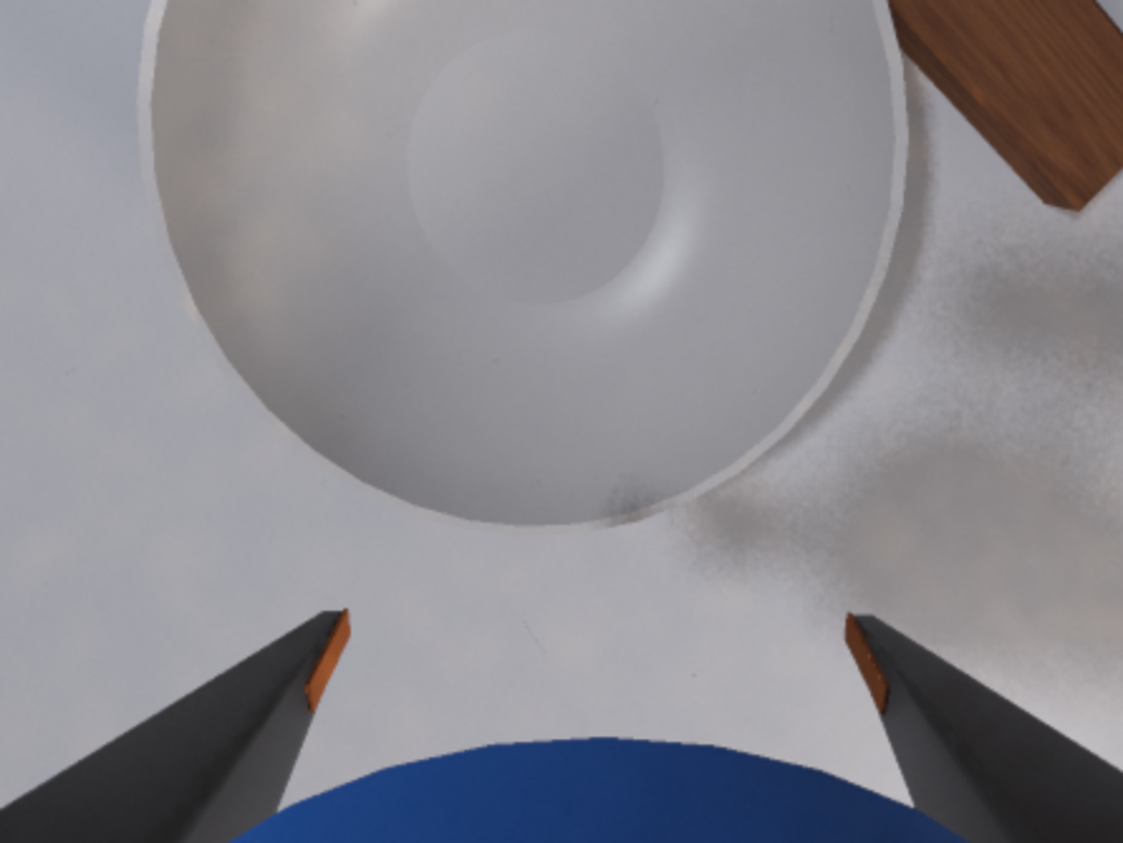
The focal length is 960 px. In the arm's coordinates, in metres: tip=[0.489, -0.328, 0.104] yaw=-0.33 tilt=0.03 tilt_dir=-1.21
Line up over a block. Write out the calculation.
Block: pixel (1025, 59)
Where the gripper would land: (588, 373)
Error right in the picture ≈ 0.110 m
Error up in the picture ≈ 0.085 m
Picture right, in the arm's axes = (cos(yaw), sin(yaw)) = (cos(-0.33), sin(-0.33)) = (0.946, -0.324)
Picture up, in the arm's axes = (-sin(yaw), cos(yaw)) = (0.324, 0.946)
Move = error right × picture right + error up × picture up = 0.110 × (0.946, -0.324) + 0.085 × (0.324, 0.946) = (0.132, 0.045) m
Goal = tip + move = (0.489, -0.328) + (0.132, 0.045) = (0.621, -0.283) m
Length of the move = √(0.132² + 0.045²) = 0.139 m
Lined up before the move (within 0.02 m)? 0.139 ≥ 0.02, so no
